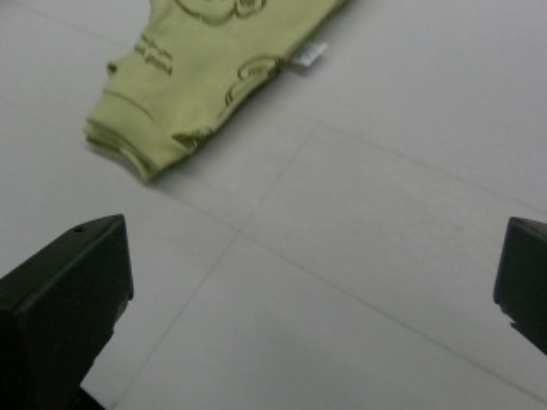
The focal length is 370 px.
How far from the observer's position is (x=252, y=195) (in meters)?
0.227

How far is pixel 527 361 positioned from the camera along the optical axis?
168mm

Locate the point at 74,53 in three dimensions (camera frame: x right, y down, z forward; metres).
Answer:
(-0.169, -0.129, 0.315)

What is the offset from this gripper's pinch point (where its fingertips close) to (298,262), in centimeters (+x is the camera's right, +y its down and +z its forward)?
(0.4, 2.5, 9.1)

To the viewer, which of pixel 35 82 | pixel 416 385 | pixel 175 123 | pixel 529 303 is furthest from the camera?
pixel 35 82

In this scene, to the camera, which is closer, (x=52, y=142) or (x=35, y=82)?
(x=52, y=142)

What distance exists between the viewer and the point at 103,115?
0.228 metres

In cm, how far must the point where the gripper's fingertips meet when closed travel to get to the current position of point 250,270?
9.8

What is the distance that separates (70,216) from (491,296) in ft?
0.801

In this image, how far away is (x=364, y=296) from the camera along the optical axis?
19.0 cm

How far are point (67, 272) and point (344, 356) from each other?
145 mm

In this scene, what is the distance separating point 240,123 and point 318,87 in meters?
0.062

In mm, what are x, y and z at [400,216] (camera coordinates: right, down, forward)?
(72, 6, 210)

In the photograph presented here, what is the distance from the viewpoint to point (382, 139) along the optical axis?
9.33 inches

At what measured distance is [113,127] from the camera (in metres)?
0.226

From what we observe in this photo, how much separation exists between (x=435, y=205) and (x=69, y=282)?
194 millimetres

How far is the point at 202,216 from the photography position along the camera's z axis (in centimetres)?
22.3

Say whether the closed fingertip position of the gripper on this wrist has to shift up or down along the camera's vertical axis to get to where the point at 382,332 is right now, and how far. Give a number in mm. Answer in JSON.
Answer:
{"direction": "down", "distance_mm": 56}

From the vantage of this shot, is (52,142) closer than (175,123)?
No

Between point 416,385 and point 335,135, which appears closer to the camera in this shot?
point 416,385

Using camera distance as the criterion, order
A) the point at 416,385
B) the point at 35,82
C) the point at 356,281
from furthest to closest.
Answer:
the point at 35,82, the point at 356,281, the point at 416,385

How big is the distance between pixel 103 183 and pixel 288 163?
0.121 m

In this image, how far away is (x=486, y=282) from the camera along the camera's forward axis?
187 millimetres

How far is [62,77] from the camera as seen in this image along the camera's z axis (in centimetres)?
30.1

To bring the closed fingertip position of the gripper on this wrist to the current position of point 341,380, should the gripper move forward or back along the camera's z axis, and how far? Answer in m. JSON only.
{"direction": "forward", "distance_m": 0.060}

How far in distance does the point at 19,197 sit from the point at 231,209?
0.474ft

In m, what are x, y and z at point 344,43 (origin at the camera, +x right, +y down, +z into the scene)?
(0.055, -0.125, 0.285)
